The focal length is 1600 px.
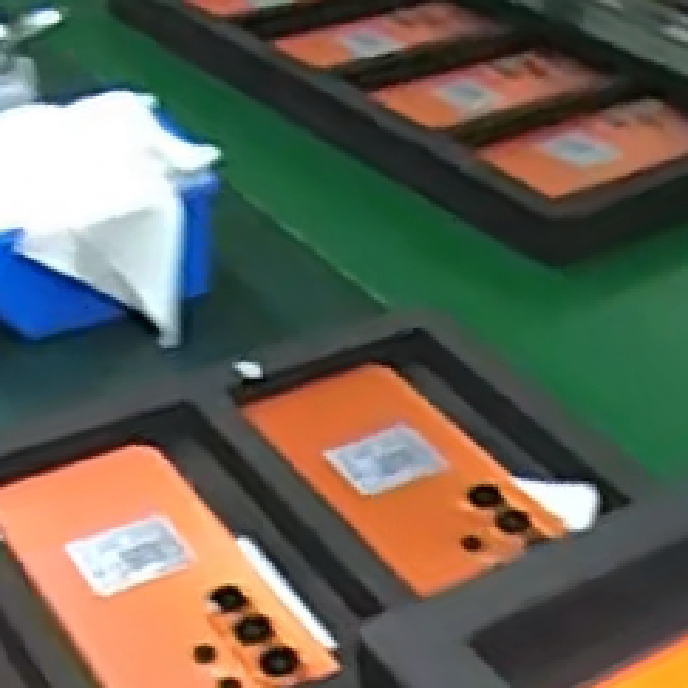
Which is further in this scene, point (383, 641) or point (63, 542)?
point (63, 542)

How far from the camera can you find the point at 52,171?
2.724ft

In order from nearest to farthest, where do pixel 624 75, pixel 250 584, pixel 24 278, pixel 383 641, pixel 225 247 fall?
1. pixel 383 641
2. pixel 250 584
3. pixel 24 278
4. pixel 225 247
5. pixel 624 75

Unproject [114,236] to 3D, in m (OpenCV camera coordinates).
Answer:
(-0.107, -0.050, 0.766)

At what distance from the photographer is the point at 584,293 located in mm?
918

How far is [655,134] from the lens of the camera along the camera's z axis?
38.89 inches

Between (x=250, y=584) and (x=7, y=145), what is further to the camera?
(x=7, y=145)

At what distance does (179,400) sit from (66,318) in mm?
113

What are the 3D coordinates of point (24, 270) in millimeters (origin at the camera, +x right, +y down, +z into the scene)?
(-148, -34, 757)

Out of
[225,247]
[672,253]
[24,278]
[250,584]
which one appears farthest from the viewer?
[672,253]

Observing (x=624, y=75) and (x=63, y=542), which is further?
(x=624, y=75)

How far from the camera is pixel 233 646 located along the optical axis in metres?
0.572

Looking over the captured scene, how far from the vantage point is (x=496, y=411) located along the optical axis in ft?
2.477

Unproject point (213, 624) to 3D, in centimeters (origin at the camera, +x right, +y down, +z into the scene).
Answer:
(-4.7, 10.2, 58.2)

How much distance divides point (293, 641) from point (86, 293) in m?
0.255

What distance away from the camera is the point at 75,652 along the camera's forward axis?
1.914ft

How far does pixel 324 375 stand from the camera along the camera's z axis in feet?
2.408

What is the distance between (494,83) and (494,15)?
3.11 inches

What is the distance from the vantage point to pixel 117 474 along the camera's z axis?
67.3cm

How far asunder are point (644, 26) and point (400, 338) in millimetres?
572

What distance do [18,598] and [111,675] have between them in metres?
0.056

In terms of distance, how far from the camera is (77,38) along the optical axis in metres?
0.871

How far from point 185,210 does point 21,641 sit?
266 millimetres
